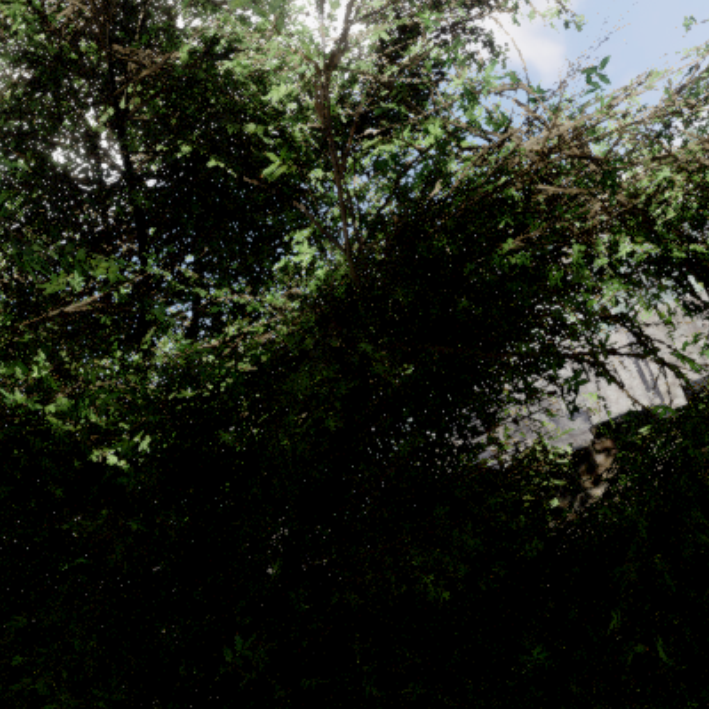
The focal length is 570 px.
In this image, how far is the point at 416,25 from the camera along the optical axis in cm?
564

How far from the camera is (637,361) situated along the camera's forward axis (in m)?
37.7

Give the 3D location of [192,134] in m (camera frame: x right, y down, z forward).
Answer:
(-1.24, -1.69, 4.45)

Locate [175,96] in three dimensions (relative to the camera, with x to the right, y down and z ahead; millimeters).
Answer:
(-1407, -2024, 4563)

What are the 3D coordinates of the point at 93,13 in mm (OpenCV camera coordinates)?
(-1645, -2151, 3681)

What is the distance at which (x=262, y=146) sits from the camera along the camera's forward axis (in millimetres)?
4569

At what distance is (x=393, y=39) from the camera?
5340 millimetres

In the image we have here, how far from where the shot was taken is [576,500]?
7.96m

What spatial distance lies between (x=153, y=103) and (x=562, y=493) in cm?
697

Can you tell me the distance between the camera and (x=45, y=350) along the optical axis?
4.62ft

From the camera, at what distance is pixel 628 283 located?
250 centimetres

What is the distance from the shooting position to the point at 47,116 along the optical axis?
13.5ft

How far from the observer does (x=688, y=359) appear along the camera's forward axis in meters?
2.27
